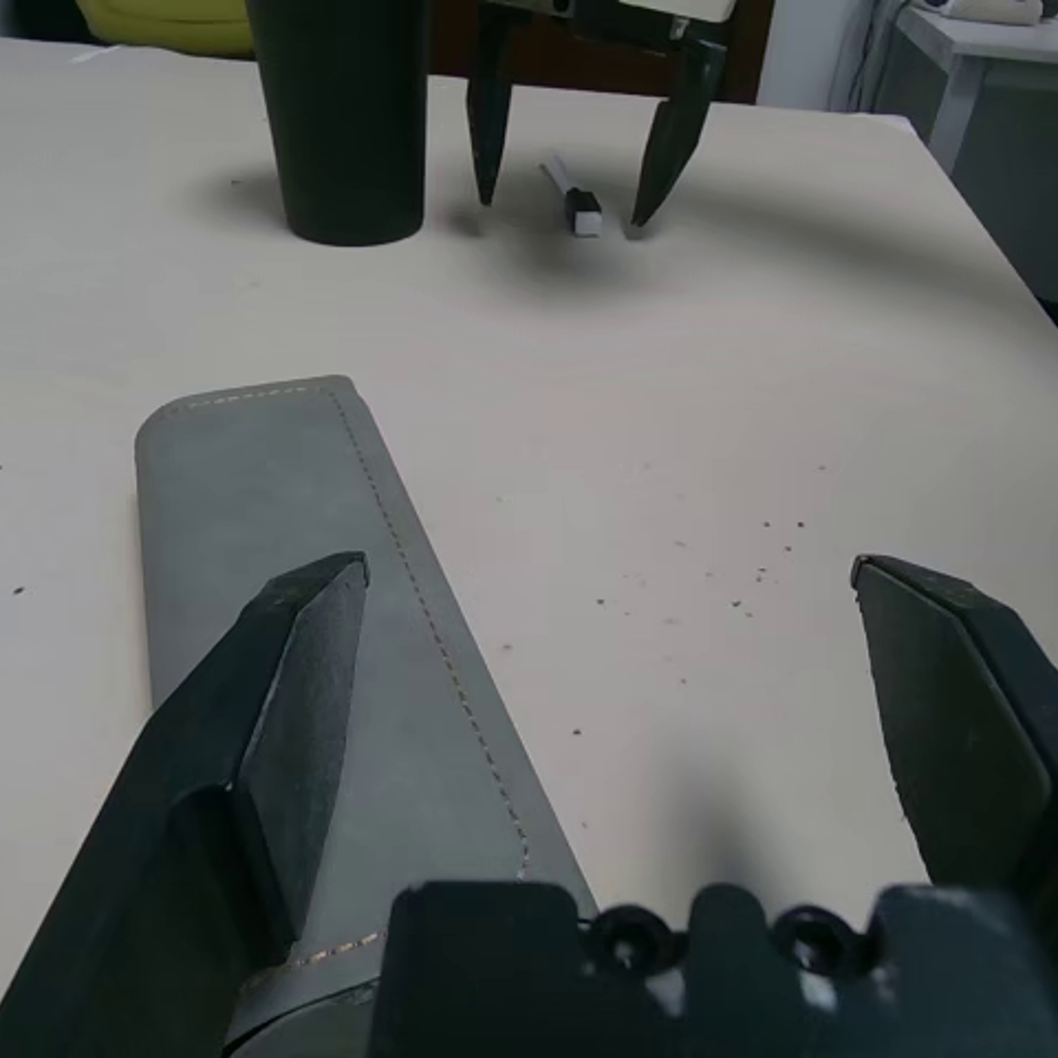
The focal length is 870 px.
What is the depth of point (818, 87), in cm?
174.8
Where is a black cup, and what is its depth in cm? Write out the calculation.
Location: (340, 60)
Opposite edges: (272, 123), (424, 123)
Span in pixels = 424 - 272 = 152 px
Physical span ≈ 6.1 cm
Depth = focal length · physical span / span in pixels = 870 · 6.1 / 152 = 34.9 cm
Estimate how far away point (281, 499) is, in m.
0.184
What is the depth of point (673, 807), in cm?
15.9
